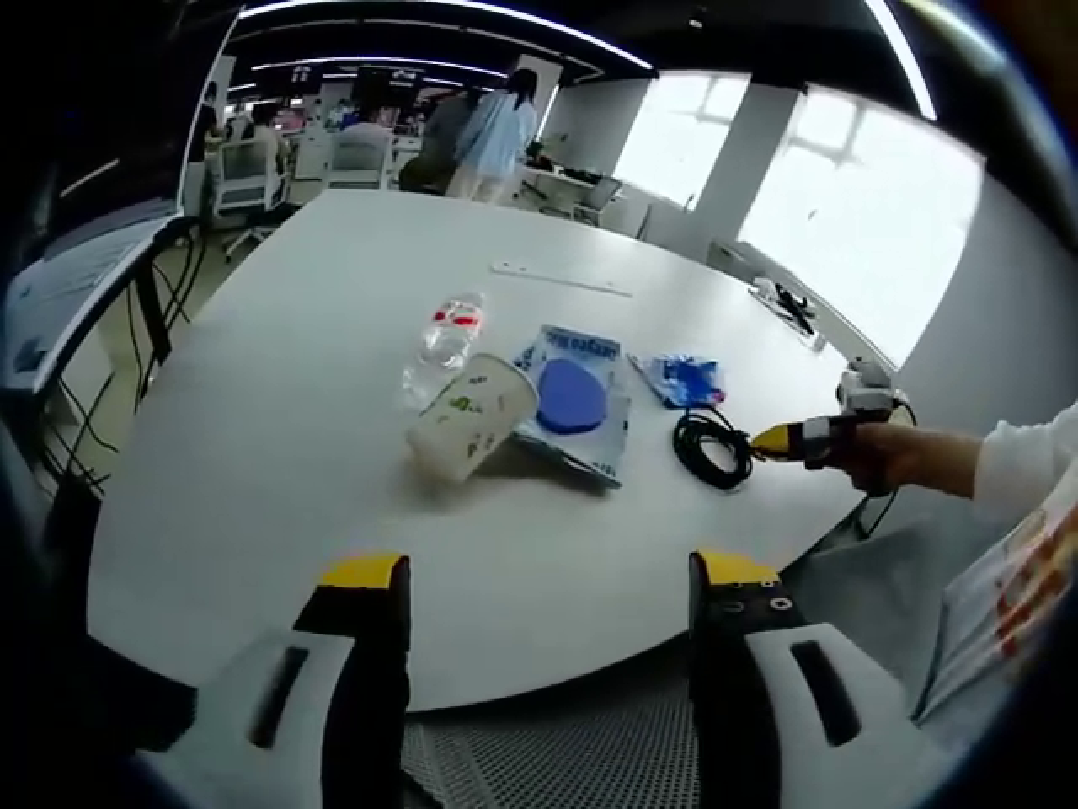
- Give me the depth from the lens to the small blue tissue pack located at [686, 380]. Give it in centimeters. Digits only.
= 47.4
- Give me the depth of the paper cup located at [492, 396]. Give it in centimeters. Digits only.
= 23.9
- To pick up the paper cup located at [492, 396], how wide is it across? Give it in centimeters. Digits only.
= 5.2
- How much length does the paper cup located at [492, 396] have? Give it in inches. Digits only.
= 3.7
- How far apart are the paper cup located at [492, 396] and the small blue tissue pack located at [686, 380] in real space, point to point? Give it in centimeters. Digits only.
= 33.0
